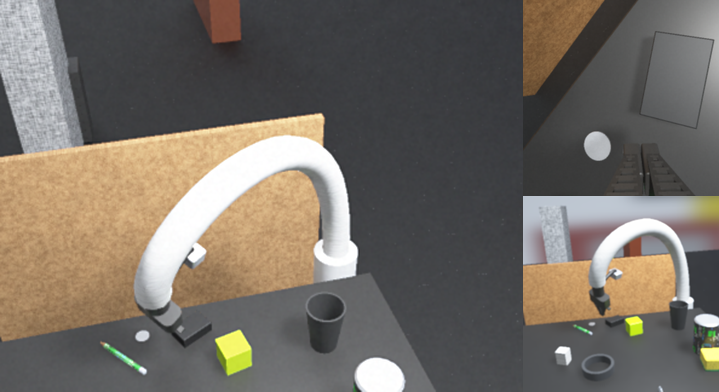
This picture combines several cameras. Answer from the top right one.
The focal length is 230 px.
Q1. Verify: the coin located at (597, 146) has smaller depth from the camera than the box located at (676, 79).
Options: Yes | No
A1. No

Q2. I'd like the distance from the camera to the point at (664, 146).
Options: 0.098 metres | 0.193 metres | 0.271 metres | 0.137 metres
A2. 0.193 metres

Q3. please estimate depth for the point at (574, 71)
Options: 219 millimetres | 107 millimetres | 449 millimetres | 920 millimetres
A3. 920 millimetres

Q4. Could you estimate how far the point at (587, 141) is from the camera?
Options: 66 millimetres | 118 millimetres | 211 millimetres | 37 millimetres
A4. 211 millimetres

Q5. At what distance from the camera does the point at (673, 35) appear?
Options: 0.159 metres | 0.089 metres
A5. 0.159 metres

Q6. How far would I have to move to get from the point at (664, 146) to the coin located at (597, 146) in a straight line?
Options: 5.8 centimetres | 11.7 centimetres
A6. 5.8 centimetres

